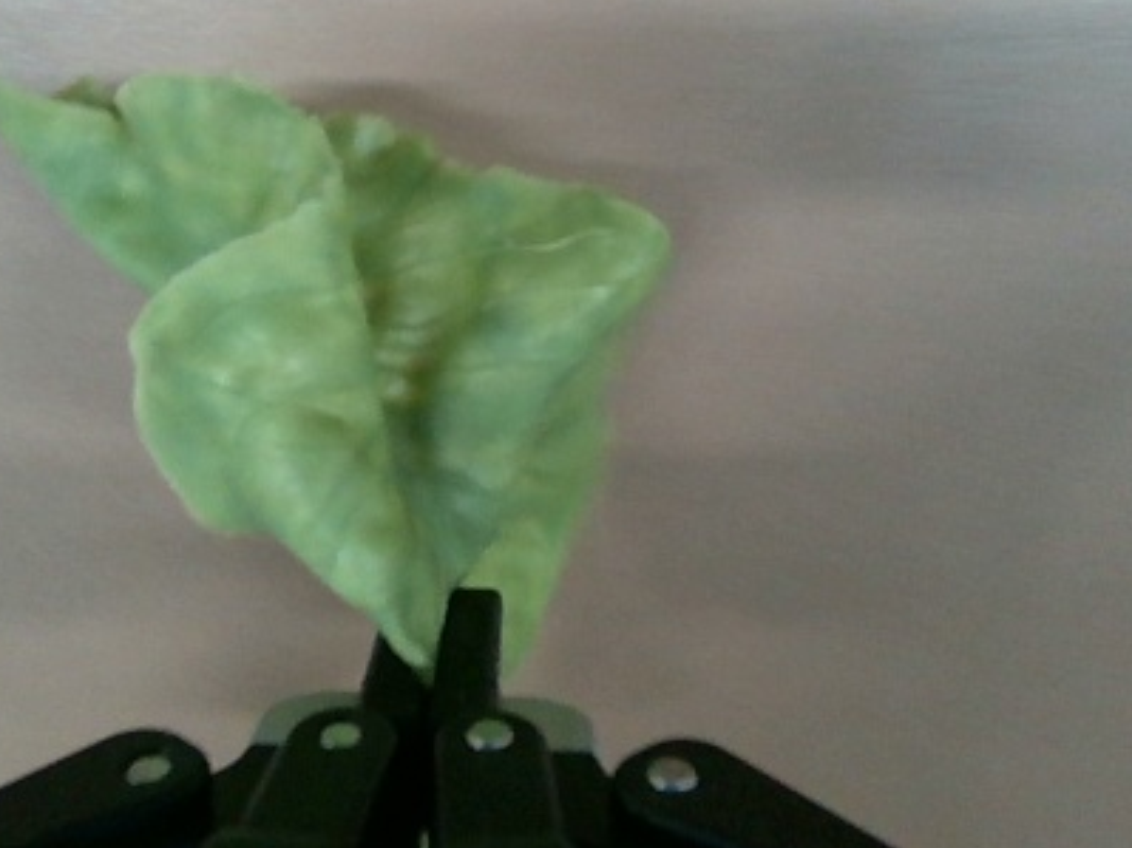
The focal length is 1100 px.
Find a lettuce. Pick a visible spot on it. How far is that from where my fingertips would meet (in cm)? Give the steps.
Where the fingertips would meet: at (442, 686), depth ≈ 16.4 cm
Lettuce: at (378, 330), depth ≈ 15.2 cm
Ahead = object depth − fingertip depth = 15.2 − 16.4 = -1.2 cm
Right of the fingertips ≈ -0.8 cm
Down from the fingertips ≈ -5.4 cm
Distance = √(ahead² + right² + down²) = √((-1.2)² + (-0.8)² + (-5.4)²) = 5.6 cm
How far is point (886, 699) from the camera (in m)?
0.22
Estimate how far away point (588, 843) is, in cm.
10.9
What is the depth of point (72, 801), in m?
0.11
